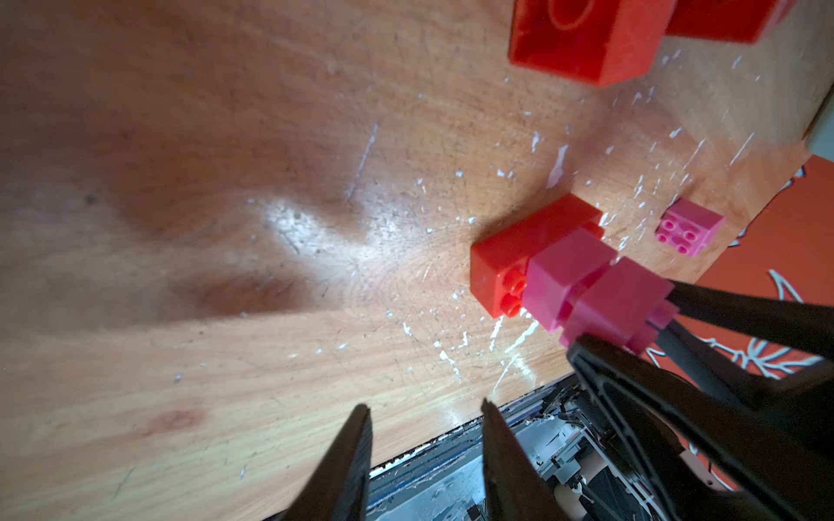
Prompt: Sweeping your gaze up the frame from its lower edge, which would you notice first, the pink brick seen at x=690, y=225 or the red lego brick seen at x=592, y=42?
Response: the pink brick

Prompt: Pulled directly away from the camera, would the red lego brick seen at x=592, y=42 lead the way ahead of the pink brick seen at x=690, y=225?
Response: no

